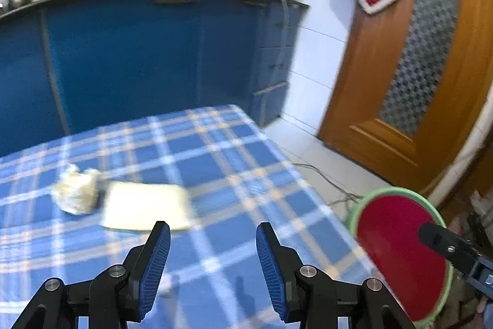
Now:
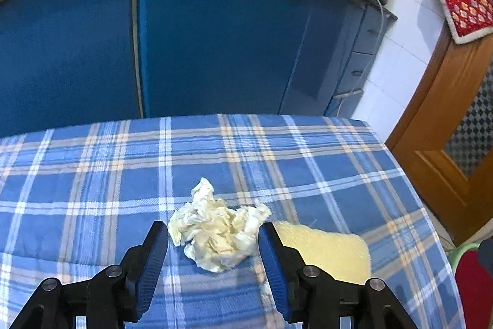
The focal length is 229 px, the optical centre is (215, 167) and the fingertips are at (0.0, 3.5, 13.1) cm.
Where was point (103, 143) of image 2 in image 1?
[30, 159]
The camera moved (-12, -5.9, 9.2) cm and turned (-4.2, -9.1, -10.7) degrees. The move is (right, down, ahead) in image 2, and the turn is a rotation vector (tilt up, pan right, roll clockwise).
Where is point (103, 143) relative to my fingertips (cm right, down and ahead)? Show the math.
Match in image 1: (30, 159)
Lens distortion: too large to triangulate
Depth ≈ 22.2 cm
Right of the camera ≈ -11.9 cm
Down from the camera ≈ -2.6 cm
Offset = (right, down, depth) - fingertips = (-11.9, -2.6, 22.2) - (0.0, 3.5, 13.1) = (-11.9, -6.1, 9.1) cm
Between the fingers? no
